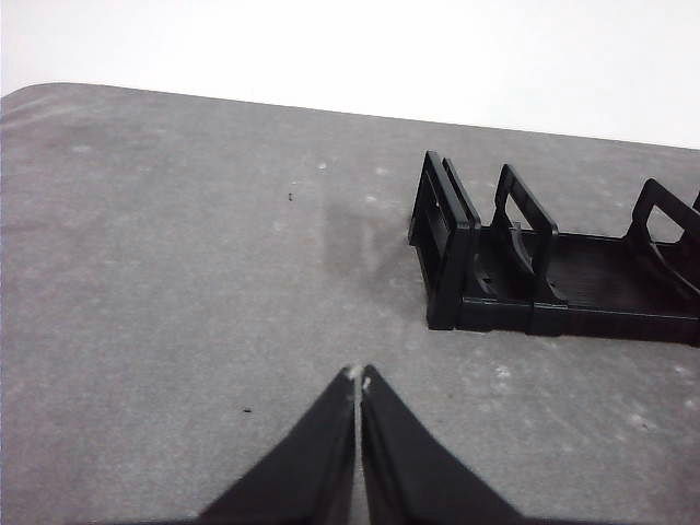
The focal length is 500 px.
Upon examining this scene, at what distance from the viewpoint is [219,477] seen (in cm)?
22.2

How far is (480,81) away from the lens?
69.8 centimetres

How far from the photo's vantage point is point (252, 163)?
20.41 inches

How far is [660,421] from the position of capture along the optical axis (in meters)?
0.283

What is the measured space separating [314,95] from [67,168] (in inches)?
13.74

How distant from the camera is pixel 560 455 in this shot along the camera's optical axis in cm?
25.5

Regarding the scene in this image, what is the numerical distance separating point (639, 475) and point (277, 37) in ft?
2.046

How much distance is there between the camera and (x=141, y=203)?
0.419 meters

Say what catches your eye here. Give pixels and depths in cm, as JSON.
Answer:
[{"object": "grey table", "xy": [164, 251], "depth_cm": 36.5}]

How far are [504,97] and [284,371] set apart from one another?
58.2 centimetres

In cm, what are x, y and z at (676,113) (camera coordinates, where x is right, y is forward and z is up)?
(47.1, 73.8, 22.2)

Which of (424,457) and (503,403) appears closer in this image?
(424,457)

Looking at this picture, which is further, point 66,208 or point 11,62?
point 11,62

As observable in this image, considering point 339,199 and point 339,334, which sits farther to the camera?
point 339,199

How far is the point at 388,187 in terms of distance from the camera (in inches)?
20.05

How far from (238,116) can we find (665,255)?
1.631ft

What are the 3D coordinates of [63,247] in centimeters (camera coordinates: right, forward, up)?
(-20.8, 35.3, 1.1)

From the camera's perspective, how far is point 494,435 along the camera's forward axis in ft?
0.855
